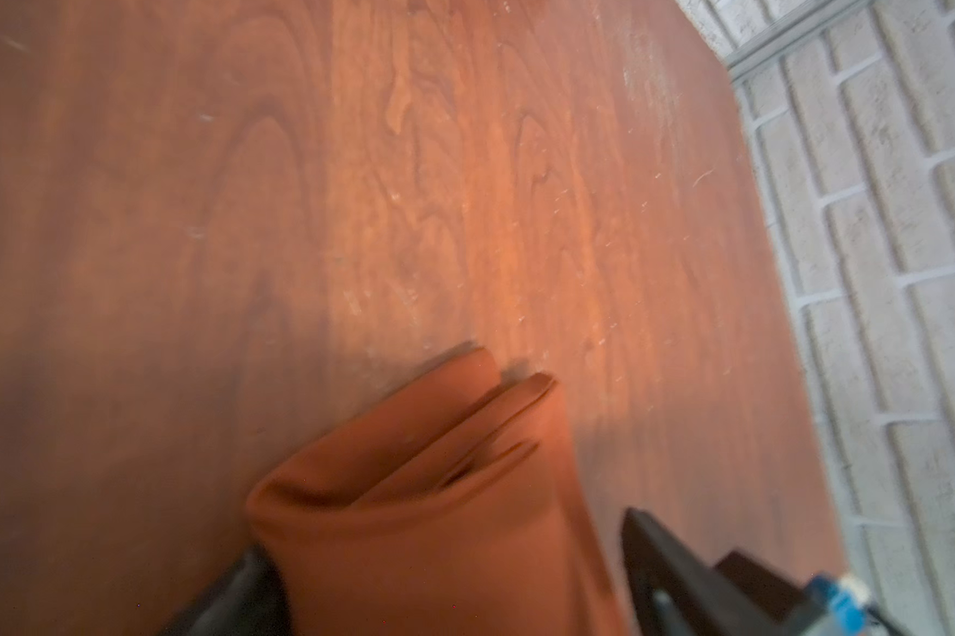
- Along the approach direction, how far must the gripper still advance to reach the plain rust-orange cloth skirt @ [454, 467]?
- I'd say 1.9 centimeters.
